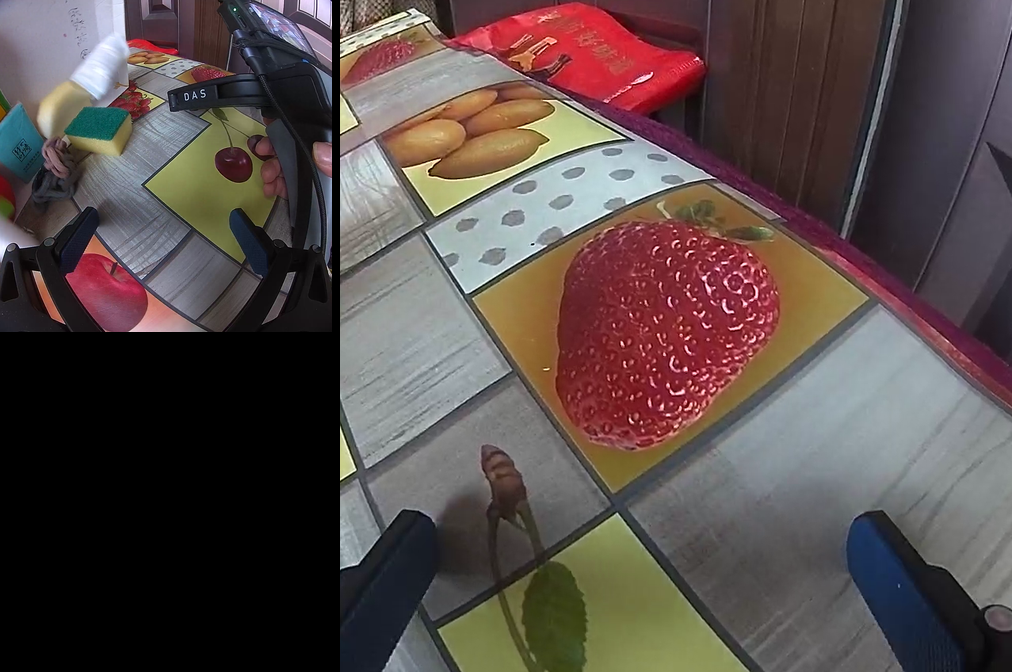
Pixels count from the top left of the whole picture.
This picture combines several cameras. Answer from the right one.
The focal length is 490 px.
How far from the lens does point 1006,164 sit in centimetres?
31.1

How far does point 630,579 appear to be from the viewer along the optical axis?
0.099m

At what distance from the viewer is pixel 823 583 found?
9.9cm

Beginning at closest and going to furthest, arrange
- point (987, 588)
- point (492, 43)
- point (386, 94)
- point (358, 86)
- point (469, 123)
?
point (987, 588) < point (469, 123) < point (386, 94) < point (358, 86) < point (492, 43)

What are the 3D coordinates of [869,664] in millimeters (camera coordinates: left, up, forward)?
(-46, -73, 87)

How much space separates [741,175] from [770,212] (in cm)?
4.2

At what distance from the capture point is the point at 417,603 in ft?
0.274

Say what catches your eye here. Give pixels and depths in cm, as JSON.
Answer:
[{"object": "red bag", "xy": [585, 52], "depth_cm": 53.5}]

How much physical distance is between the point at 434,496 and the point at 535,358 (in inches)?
1.88

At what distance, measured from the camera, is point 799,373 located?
5.19 inches

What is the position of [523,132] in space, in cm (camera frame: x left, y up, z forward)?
(7.2, 9.9, 21.2)

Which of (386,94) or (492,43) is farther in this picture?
(492,43)

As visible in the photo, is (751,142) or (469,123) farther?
(751,142)

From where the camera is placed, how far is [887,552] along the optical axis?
0.085 m

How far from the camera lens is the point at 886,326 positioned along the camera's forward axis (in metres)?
0.142

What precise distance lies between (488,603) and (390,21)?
559 mm

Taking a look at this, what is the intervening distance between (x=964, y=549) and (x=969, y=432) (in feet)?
0.113

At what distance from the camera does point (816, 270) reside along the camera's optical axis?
0.156m
